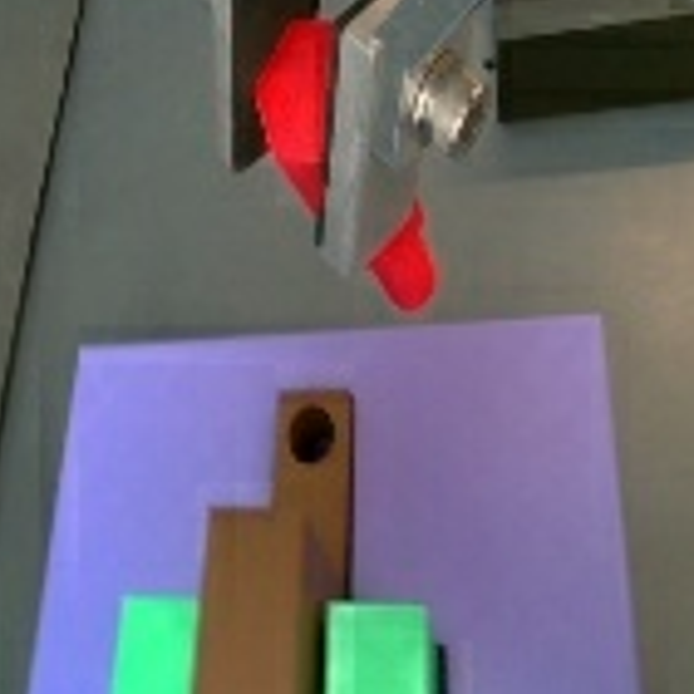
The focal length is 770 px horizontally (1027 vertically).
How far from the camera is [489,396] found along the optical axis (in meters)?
0.315

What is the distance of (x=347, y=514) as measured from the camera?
0.298m

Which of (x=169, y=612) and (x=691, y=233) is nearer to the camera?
(x=169, y=612)

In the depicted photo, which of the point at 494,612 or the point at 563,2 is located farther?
the point at 563,2

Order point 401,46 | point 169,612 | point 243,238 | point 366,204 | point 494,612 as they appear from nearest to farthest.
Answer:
1. point 401,46
2. point 366,204
3. point 169,612
4. point 494,612
5. point 243,238

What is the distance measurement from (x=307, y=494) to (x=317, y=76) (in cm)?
18.0

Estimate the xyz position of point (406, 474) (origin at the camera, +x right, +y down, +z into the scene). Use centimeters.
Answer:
(2.2, 3.8, 31.0)

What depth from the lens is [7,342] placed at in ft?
1.377

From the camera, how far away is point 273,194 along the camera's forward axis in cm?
43.3

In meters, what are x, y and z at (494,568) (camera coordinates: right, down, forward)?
(0.054, 0.061, 0.292)

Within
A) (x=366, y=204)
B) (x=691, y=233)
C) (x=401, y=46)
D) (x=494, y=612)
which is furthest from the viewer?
(x=691, y=233)

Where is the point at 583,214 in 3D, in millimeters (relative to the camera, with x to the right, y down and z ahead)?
(116, -50, 397)

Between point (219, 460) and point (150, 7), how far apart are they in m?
0.283

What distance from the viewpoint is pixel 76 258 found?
1.451 ft

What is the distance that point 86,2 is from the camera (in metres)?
0.515

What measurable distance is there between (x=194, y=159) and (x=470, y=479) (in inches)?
9.25

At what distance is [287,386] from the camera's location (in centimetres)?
33.1

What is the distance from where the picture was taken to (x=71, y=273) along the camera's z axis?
0.439 m

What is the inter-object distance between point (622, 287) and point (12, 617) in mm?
322

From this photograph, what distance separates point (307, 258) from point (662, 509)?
19.1 centimetres

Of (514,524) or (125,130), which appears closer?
(514,524)

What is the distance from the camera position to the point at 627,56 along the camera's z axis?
0.387 m

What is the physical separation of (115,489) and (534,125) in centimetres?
25.7
